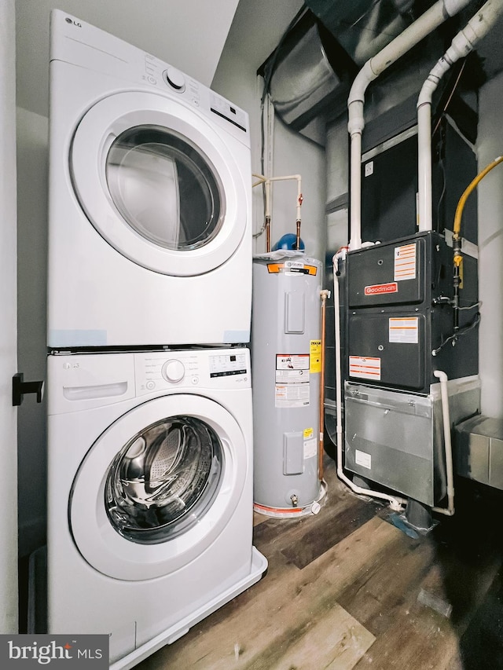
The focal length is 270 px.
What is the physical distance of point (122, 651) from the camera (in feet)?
2.23

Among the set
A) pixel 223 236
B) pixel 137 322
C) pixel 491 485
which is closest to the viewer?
pixel 137 322

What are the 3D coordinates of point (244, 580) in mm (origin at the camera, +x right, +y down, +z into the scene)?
(-24, 805, 892)

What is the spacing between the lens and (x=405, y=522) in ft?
4.05

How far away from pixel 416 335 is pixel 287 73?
1.65 metres

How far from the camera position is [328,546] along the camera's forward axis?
1108 millimetres

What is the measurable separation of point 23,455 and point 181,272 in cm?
94

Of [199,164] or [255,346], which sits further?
[255,346]

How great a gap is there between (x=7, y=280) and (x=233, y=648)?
1112 mm

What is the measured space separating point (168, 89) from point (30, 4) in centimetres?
60

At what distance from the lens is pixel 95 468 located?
0.63 meters

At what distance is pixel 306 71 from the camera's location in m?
1.53

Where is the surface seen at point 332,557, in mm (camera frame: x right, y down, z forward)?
(315, 861, 1056)

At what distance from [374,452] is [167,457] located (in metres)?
1.01

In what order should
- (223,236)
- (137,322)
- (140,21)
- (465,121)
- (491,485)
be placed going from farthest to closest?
(465,121), (491,485), (140,21), (223,236), (137,322)

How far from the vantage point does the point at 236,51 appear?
1.65 meters

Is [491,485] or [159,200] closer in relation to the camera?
[159,200]

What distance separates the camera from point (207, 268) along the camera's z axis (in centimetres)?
81

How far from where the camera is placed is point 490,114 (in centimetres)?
161

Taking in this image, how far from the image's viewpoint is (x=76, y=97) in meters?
0.65

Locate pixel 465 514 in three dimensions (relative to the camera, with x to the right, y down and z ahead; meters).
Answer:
(1.02, 0.85, 1.30)

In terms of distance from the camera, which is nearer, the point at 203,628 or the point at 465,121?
the point at 203,628

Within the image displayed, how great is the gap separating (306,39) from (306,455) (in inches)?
84.2
